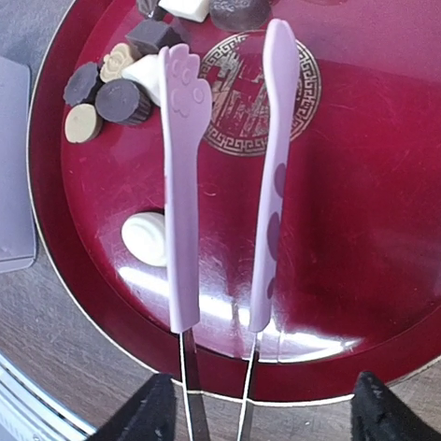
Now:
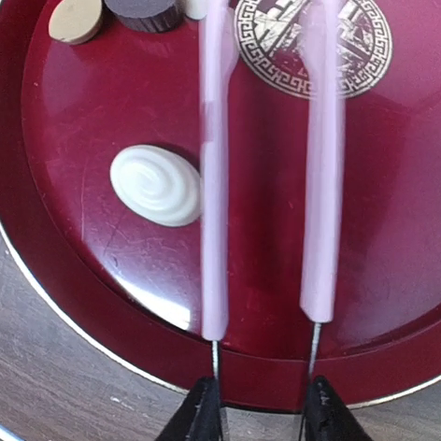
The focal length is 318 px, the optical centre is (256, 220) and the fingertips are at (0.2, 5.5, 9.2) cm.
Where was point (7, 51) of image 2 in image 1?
[44, 152]
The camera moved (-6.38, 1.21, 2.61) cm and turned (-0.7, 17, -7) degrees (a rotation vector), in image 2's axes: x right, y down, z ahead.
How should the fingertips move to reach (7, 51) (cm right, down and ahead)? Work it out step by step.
In image 1: (44, 152)
Lens distortion: too large to triangulate
Estimated depth ≈ 10.2 cm
Right of the camera ≈ -11.8 cm
Down from the camera ≈ -7.9 cm
From the fingertips = (right, down, depth) - fingertips = (-11.8, -7.9, 10.2) - (0.2, 5.5, 9.2) = (-12.0, -13.4, 1.0) cm
Would closing now pinch that exact spot? no
